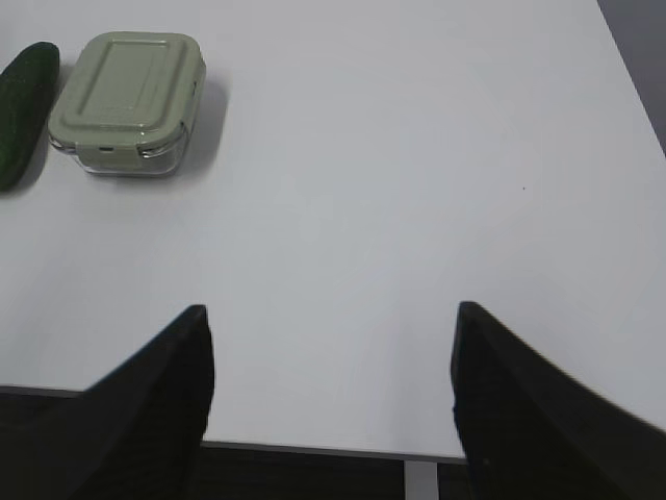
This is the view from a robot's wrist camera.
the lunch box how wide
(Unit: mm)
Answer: 110
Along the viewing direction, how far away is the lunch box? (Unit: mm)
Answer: 413
